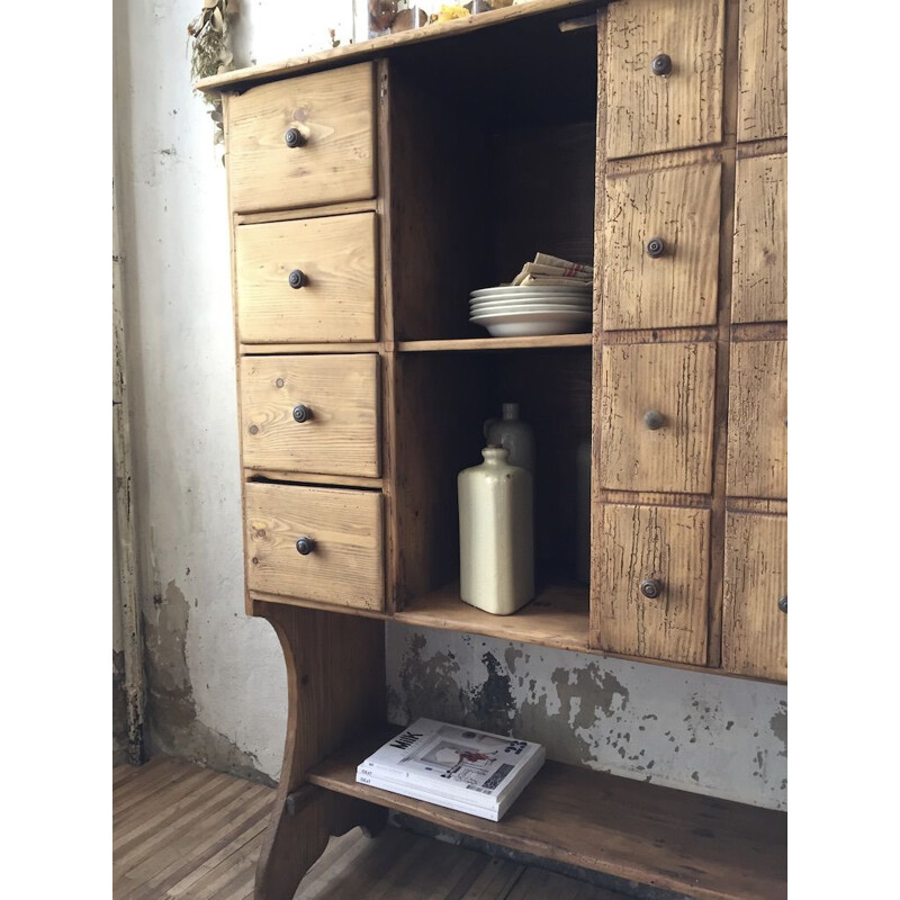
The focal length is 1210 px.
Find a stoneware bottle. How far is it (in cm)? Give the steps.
Location: (495, 534)
Edge pixels: (493, 447), (500, 613)
Apparent size = sqrt((500 - 493)**2 + (613 - 447)**2) = 166 px
Real size ~ 27.6 cm
Depth = focal length * real size / apparent size = 1210 * 27.6 / 166 = 201.2 cm
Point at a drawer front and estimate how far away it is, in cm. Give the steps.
Location: (761, 241)
Edge pixels: (758, 320), (763, 158)
Apparent size = sqrt((763 - 758)**2 + (320 - 158)**2) = 162 px
Real size ~ 22.4 cm
Depth = focal length * real size / apparent size = 1210 * 22.4 / 162 = 167.3 cm
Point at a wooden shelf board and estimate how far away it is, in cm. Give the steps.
Location: (522, 624)
Edge pixels: (396, 613), (587, 620)
Apparent size = sqrt((587 - 396)**2 + (620 - 613)**2) = 191 px
Real size ~ 31.2 cm
Depth = focal length * real size / apparent size = 1210 * 31.2 / 191 = 197.7 cm
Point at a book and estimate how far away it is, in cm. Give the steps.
Location: (453, 766)
Edge pixels: (363, 762), (537, 771)
Apparent size = sqrt((537 - 363)**2 + (771 - 762)**2) = 174 px
Real size ~ 30.9 cm
Depth = focal length * real size / apparent size = 1210 * 30.9 / 174 = 214.9 cm
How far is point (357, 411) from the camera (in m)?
1.96
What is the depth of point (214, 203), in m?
2.60
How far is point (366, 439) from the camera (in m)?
1.96
